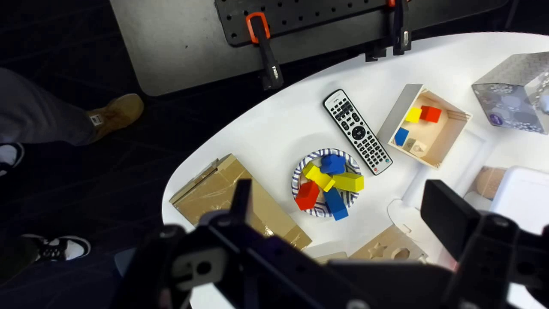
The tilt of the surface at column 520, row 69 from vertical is 0 degrees.
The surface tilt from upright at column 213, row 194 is 80 degrees.
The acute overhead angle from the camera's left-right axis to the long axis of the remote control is 52 degrees.
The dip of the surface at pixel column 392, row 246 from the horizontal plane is 89 degrees.
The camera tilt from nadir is 15 degrees.
